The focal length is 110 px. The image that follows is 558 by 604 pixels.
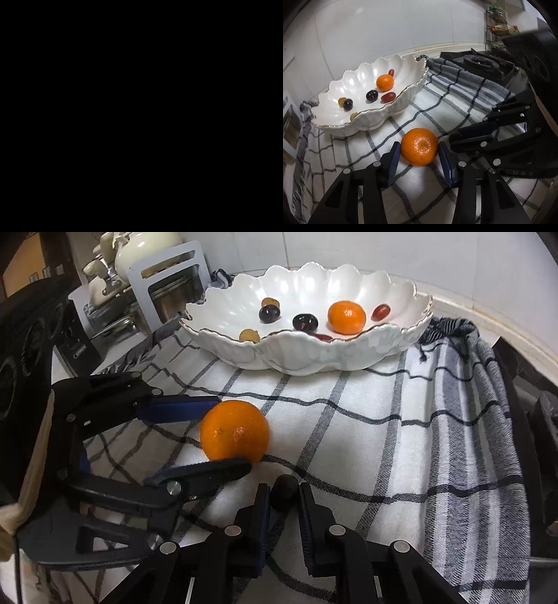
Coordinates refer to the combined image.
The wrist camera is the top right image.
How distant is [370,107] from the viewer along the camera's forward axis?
209 millimetres

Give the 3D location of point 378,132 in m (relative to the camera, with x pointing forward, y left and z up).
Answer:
(0.170, 0.069, -0.027)

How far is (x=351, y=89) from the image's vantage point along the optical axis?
257 mm

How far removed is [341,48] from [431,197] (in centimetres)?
42.4

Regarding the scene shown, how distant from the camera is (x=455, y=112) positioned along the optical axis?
0.181m

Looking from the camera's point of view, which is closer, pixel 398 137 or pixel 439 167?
pixel 439 167

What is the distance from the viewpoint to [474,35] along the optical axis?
49.7 centimetres

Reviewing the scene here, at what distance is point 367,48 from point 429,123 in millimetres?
323

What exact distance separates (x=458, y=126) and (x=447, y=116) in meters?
0.025

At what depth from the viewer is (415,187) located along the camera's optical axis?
107 mm

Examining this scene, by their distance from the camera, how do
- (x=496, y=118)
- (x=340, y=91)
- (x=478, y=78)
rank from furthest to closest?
(x=340, y=91) → (x=478, y=78) → (x=496, y=118)

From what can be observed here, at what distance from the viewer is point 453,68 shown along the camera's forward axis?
0.229 meters

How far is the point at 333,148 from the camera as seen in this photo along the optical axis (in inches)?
5.99

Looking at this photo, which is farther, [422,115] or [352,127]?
[422,115]

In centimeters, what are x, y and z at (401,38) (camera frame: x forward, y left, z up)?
(31.4, 6.8, 29.5)

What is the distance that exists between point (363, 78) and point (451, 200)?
0.359 metres

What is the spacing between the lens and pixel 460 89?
8.29 inches

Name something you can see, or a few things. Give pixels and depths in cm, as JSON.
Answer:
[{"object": "white scalloped bowl", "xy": [403, 101], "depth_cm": 14.0}, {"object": "cloth", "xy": [463, 78], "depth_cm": 21.4}, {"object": "large orange", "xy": [420, 146], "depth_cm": 10.9}, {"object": "gas stove", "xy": [477, 64], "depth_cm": 22.2}]
